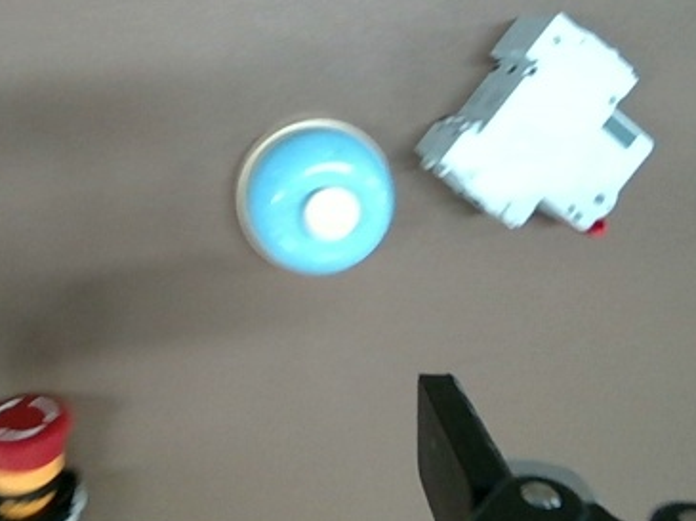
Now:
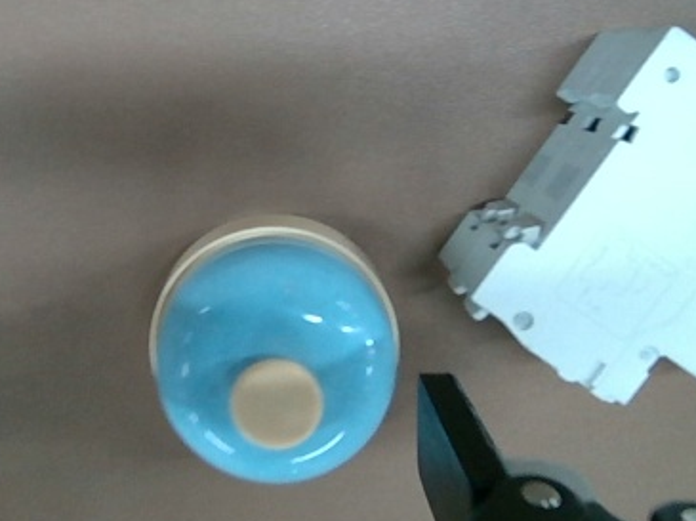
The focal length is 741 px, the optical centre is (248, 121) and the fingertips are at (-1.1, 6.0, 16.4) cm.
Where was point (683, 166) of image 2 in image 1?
[559, 92]
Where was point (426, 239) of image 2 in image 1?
[409, 137]
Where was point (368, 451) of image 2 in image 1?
[380, 255]
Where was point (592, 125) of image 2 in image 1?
[511, 69]
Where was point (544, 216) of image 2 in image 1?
[482, 117]
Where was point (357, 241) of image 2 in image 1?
[369, 133]
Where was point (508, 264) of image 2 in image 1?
[460, 143]
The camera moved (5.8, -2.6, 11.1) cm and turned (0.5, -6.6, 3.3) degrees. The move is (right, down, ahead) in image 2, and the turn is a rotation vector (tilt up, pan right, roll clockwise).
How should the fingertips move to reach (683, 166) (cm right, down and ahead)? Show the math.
In image 1: (559, 92)
Lens distortion: small
With the camera's turn undone = (559, 92) rotated by (-0.5, 6.6, -3.3) degrees = (663, 76)
Disparity in y = 76 - 166 = -90 px
Pixels from centre = 76 - 121 = -45 px
Depth = (focal length * move down - pixels from centre * move ahead) / disparity = (741 * (-2.6) - (-45) * 11.1) / (-90) = (-1926.6 - (-499.5)) / (-90) = -1427.1 / (-90) = 15.9 cm
Right of the camera = (x - centre x) * depth / focal length = (683 - 248) * 15.9 / 741 = 9.3 cm
Down from the camera = (y - centre y) * depth / focal length = (166 - 121) * 15.9 / 741 = 1.0 cm
Offset = (right, down, depth) - fingertips = (9.3, 1.0, 15.9) - (-1.1, 6.0, 16.4) = (10.4, -5.0, -0.5) cm
Is that point where the fingertips would close? no
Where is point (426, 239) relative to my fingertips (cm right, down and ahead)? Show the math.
In image 1: (409, 137)
Lens distortion: small
With the camera's turn undone = (409, 137) rotated by (-0.5, 6.6, -3.3) degrees = (502, 132)
Disparity in y = 132 - 239 = -107 px
Pixels from centre = 132 - 121 = 11 px
Depth = (focal length * move down - pixels from centre * move ahead) / disparity = (741 * (-2.6) - 11 * 11.1) / (-107) = (-1926.6 - 122.1) / (-107) = -2048.7 / (-107) = 19.1 cm
Right of the camera = (x - centre x) * depth / focal length = (426 - 248) * 19.1 / 741 = 4.6 cm
Down from the camera = (y - centre y) * depth / focal length = (239 - 121) * 19.1 / 741 = 3.0 cm
Offset = (right, down, depth) - fingertips = (4.6, 3.0, 19.1) - (-1.1, 6.0, 16.4) = (5.7, -3.0, 2.7) cm
Is that point where the fingertips would close? no
